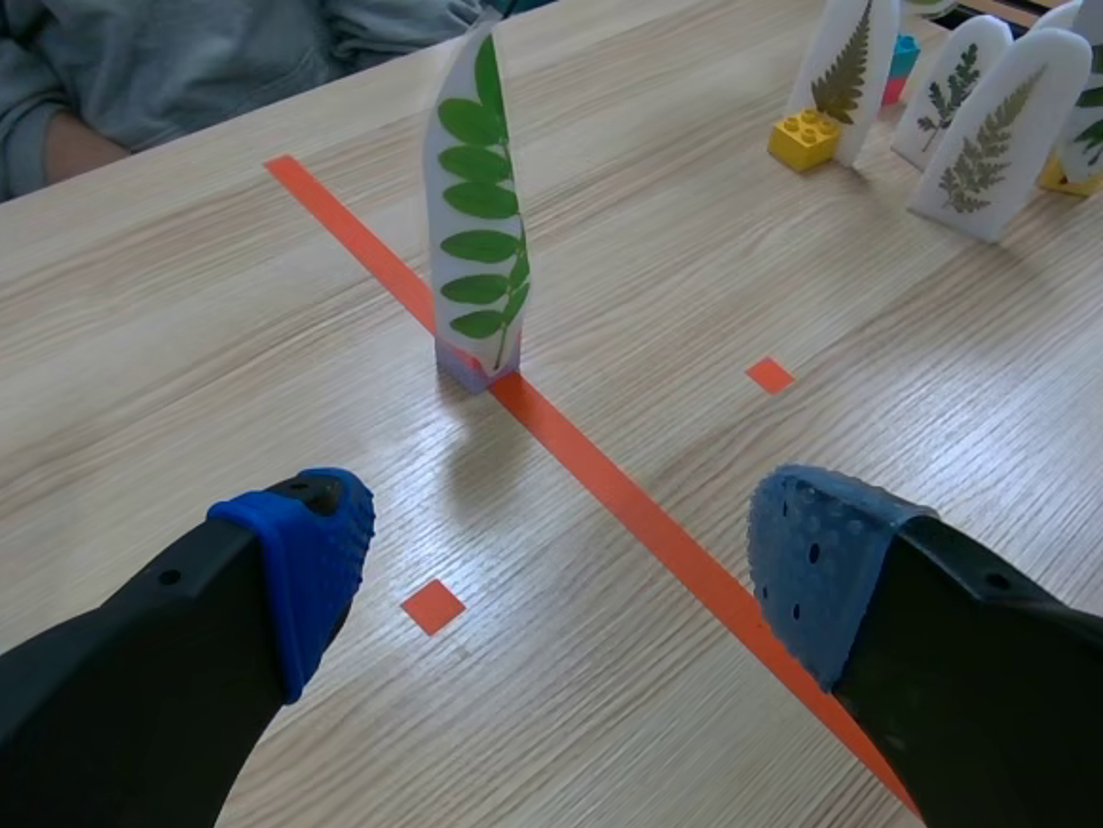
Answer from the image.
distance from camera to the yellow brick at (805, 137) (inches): 19
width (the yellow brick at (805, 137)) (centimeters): 4
